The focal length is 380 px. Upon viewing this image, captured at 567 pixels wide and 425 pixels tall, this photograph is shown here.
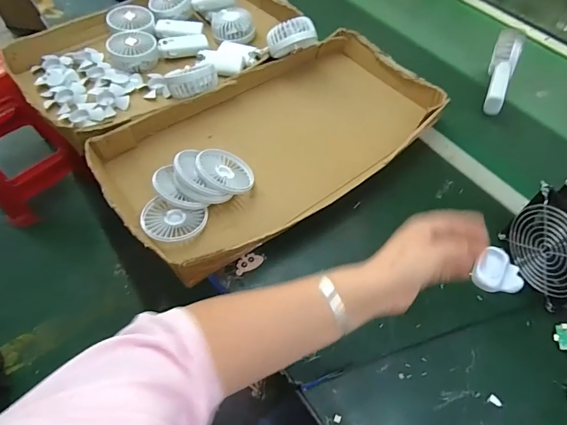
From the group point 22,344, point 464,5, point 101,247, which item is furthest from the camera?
point 101,247

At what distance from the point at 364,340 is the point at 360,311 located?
110 mm

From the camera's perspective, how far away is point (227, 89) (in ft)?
2.16

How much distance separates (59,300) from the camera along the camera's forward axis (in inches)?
50.33

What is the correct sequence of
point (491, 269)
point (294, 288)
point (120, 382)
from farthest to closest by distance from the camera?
point (491, 269)
point (294, 288)
point (120, 382)

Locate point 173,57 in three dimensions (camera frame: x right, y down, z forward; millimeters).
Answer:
(-214, -304, 750)

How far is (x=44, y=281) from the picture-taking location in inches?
50.13

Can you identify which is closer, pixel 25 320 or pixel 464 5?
pixel 464 5

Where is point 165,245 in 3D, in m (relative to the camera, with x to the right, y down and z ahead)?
(-0.161, 0.046, 0.526)

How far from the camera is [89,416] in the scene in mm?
221

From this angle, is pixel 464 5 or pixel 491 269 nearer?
pixel 491 269

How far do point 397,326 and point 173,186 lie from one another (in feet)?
1.15

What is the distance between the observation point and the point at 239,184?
1.853ft

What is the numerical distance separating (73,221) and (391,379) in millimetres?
1267

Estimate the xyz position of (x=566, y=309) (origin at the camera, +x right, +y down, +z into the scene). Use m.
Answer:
(0.362, 0.123, 0.464)

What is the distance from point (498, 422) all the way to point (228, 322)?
312 millimetres

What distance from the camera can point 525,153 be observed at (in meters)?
0.69

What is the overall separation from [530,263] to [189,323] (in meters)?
0.42

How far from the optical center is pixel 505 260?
0.49 m

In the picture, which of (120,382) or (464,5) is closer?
(120,382)

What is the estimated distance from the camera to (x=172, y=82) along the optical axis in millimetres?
638

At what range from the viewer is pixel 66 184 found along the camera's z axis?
1.36 metres

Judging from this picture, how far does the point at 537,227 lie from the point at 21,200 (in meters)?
1.46
